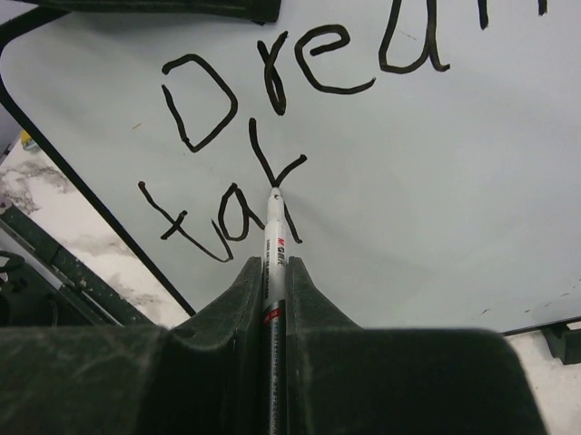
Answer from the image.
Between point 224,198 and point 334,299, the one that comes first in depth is point 224,198.
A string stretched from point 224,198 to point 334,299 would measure 4 inches.
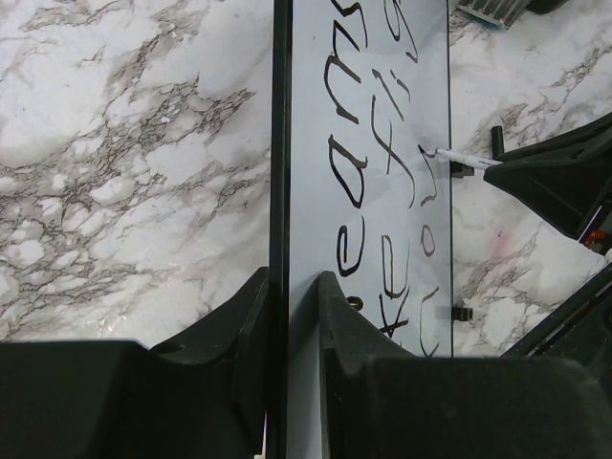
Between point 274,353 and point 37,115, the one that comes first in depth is point 274,353.
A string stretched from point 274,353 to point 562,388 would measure 4 inches.
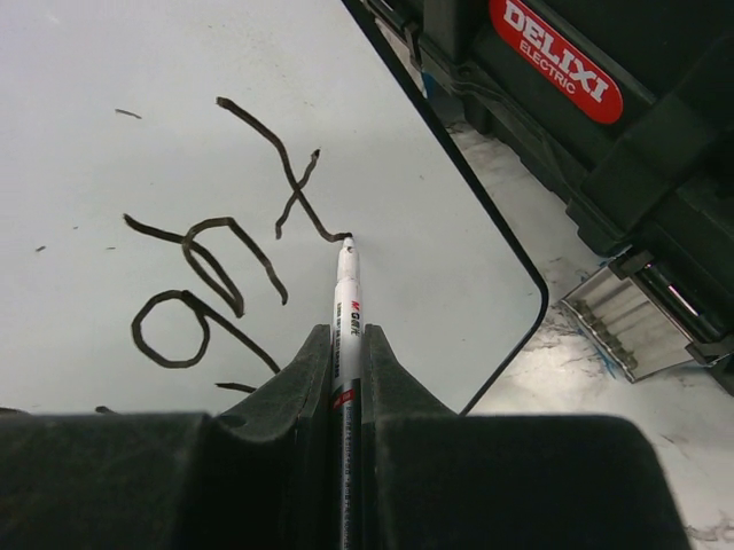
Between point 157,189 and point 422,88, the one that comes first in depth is point 157,189.
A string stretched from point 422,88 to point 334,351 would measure 9 inches.
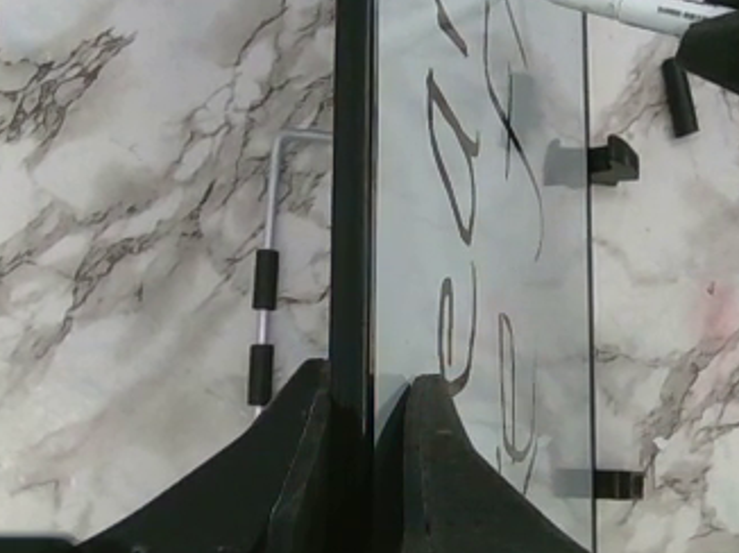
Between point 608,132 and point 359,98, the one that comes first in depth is point 359,98.
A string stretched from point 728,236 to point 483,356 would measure 12 inches.
